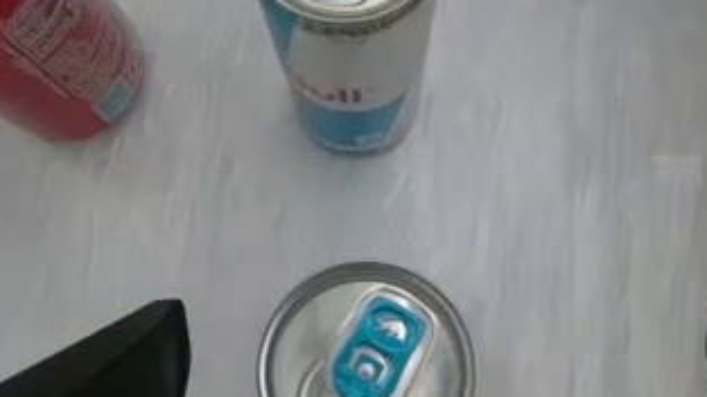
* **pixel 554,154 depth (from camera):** 31.9 centimeters
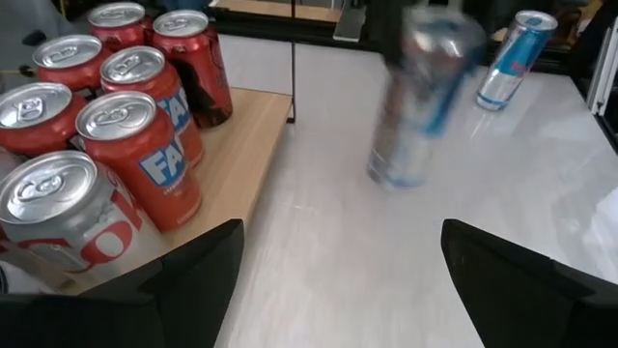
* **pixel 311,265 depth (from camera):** 32.9 centimeters
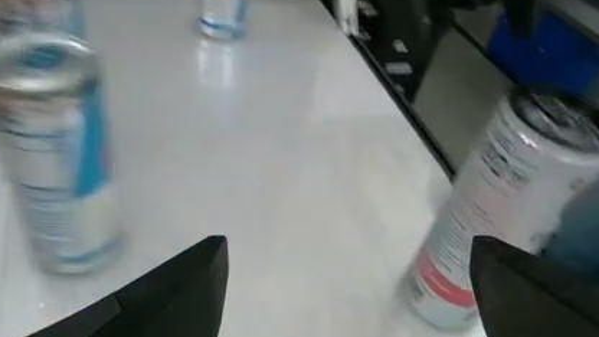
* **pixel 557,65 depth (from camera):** 212.3 centimeters
